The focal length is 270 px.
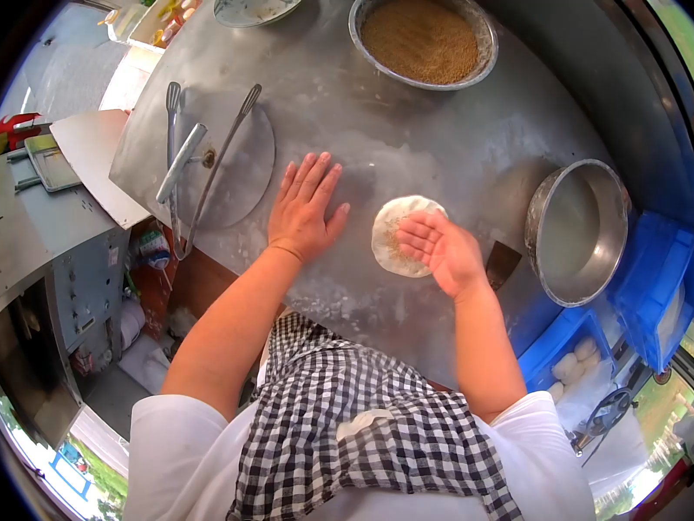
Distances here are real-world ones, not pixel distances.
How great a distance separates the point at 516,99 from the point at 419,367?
23.42 inches

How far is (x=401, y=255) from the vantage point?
434 mm

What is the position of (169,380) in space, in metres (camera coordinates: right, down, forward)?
(-0.194, 0.122, 0.219)

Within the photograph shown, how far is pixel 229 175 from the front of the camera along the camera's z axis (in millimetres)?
403

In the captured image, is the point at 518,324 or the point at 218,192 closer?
the point at 218,192

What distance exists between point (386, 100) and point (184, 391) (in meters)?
0.474

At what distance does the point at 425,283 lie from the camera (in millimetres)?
463

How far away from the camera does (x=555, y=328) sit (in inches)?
18.73

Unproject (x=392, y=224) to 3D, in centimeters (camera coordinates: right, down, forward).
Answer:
(7.1, -5.7, 41.5)

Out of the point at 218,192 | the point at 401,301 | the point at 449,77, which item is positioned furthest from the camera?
the point at 401,301

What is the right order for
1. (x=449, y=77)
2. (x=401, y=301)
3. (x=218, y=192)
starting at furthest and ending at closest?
(x=401, y=301), (x=218, y=192), (x=449, y=77)

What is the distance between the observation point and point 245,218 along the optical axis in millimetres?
435

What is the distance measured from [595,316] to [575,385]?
340mm

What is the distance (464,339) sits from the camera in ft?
1.132

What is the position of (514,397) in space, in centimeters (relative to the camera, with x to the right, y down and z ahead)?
(22.6, 18.7, 27.8)

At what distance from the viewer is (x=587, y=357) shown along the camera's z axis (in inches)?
20.59

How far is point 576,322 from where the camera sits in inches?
16.57

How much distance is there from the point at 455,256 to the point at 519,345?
0.362m

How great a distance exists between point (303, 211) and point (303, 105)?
0.176 m

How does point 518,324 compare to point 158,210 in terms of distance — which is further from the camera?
point 518,324

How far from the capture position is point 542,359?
1.475 feet

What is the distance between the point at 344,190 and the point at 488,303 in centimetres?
27.8
